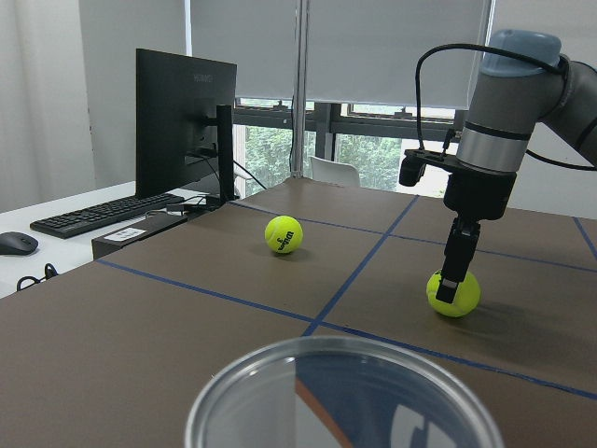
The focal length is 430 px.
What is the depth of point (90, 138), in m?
2.089
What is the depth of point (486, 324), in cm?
58.3
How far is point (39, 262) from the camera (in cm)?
92.7
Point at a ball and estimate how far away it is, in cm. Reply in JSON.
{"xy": [283, 231], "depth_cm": 75.6}
